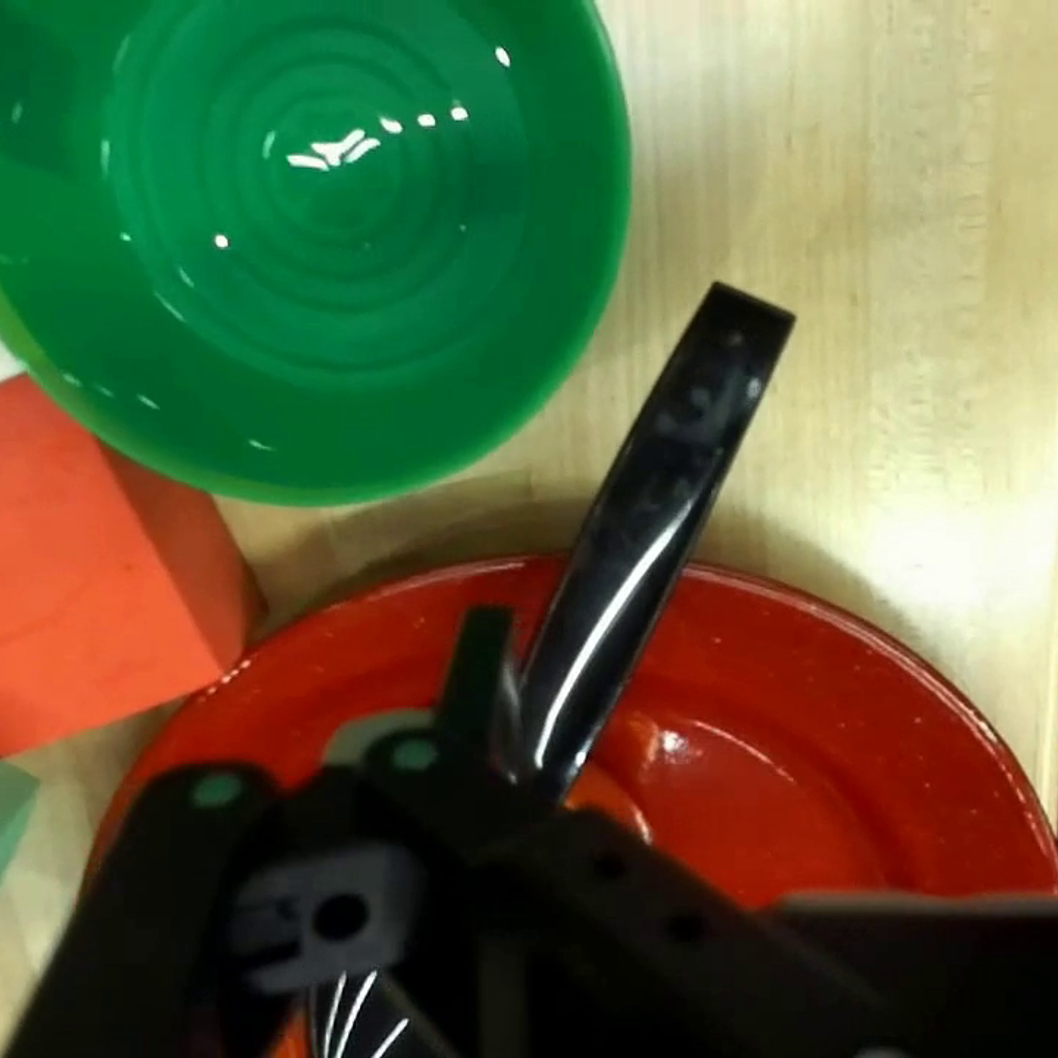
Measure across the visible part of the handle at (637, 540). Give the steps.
True span ≈ 2.0 cm
Edge pixels: (587, 516), (685, 563)
Apparent span = √((685 - 587)² + (563 - 516)²) = 109 px
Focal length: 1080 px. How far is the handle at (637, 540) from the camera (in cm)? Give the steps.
Depth = focal length · true span / apparent span = 1080 · 2.0 / 109 = 19.8 cm
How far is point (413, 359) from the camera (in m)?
0.239
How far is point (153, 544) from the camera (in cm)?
22.8
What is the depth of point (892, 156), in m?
0.239
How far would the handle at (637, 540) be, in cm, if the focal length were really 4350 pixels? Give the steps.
Depth = focal length · true span / apparent span = 4350 · 2.0 / 109 = 79.8 cm
